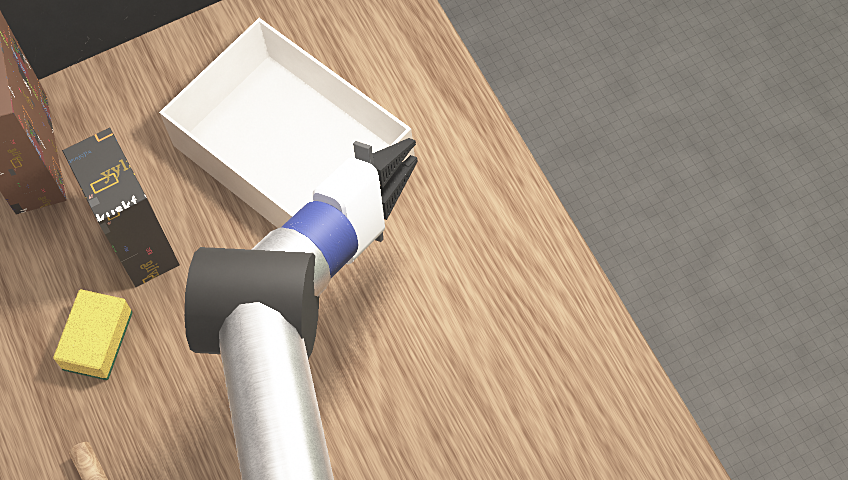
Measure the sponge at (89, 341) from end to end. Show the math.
True span ≈ 9.6 cm
Edges: (78, 373), (107, 295)
Span in pixels = √((107 − 78)² + (373 − 295)²) = 83 px
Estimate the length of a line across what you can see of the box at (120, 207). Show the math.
True span ≈ 5.8 cm
Edges: (97, 219), (145, 195)
Span in pixels = √((145 − 97)² + (219 − 195)²) = 54 px
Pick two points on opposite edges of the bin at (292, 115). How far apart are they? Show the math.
True span ≈ 18.7 cm
Edges: (233, 191), (329, 70)
Span in pixels = √((329 − 233)² + (191 − 70)²) = 154 px
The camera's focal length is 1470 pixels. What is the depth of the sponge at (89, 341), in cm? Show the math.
Distance from the camera = focal length × true span ÷ span in pixels = 1470 × 9.6 ÷ 83 = 170.0 cm
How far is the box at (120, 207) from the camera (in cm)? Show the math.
Distance from the camera = focal length × true span ÷ span in pixels = 1470 × 5.8 ÷ 54 = 157.9 cm
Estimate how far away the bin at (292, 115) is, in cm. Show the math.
Distance from the camera = focal length × true span ÷ span in pixels = 1470 × 18.7 ÷ 154 = 178.5 cm
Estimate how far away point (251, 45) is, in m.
1.831
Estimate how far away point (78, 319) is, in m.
1.696
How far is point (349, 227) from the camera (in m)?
1.430
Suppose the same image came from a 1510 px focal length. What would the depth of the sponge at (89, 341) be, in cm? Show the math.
Distance from the camera = focal length × true span ÷ span in pixels = 1510 × 9.6 ÷ 83 = 174.7 cm
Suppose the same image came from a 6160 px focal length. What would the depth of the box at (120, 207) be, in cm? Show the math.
Distance from the camera = focal length × true span ÷ span in pixels = 6160 × 5.8 ÷ 54 = 661.6 cm
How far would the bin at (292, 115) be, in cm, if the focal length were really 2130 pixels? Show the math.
Distance from the camera = focal length × true span ÷ span in pixels = 2130 × 18.7 ÷ 154 = 258.6 cm
